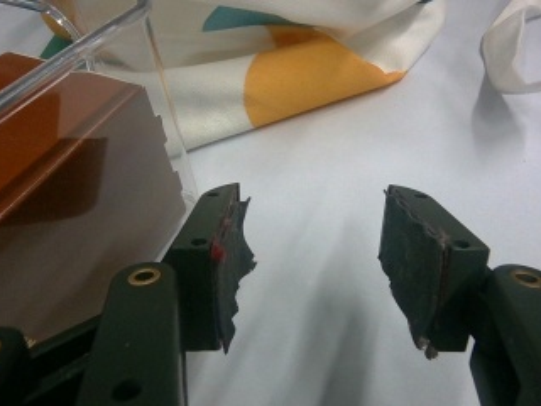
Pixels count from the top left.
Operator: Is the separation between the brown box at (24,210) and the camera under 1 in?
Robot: No
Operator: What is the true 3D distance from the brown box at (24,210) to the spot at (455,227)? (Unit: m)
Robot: 0.083 m
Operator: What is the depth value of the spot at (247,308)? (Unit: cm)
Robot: 12.0 cm
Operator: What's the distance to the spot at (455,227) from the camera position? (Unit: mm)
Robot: 67 mm
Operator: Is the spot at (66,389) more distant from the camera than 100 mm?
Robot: No
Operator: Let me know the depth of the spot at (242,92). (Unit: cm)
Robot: 15.6 cm
